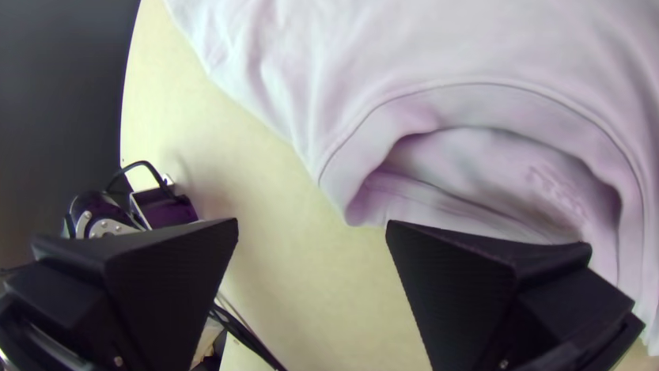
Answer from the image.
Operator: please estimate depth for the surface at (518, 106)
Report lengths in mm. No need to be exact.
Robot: 93 mm.
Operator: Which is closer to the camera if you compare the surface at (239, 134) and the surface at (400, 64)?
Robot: The surface at (400, 64).
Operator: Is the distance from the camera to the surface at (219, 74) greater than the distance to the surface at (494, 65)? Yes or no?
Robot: Yes.
